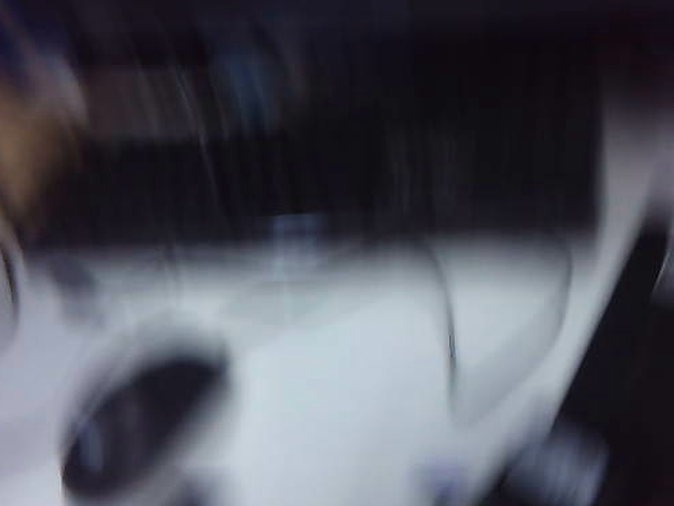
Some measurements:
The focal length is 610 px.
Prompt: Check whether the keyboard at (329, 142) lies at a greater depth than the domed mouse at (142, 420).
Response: yes

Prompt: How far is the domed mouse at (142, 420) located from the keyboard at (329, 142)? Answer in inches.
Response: 9.4

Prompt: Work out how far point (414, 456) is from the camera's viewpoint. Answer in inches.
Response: 13.6

